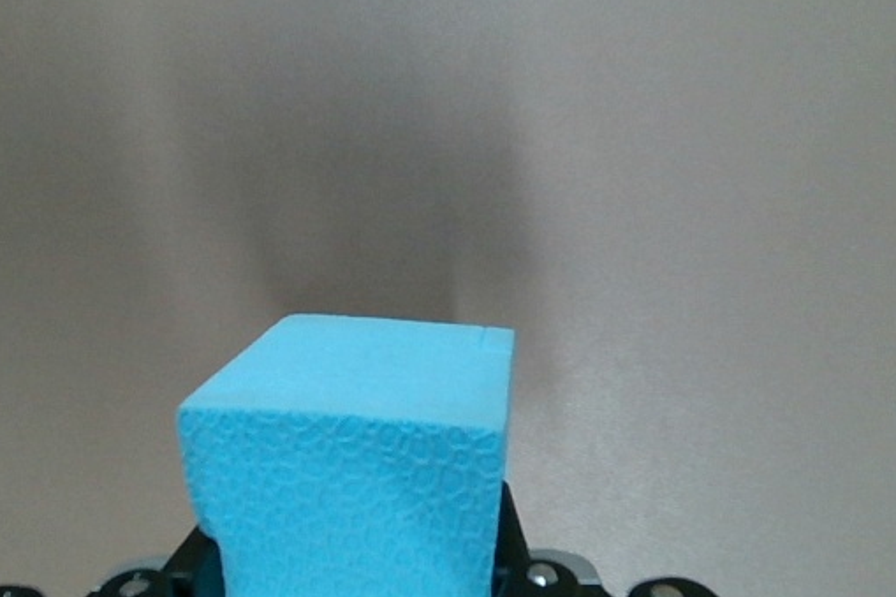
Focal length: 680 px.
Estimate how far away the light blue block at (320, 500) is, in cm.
12.5
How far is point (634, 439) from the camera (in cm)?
25.3
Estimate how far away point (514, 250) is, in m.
0.260
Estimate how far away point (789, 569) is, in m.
0.246
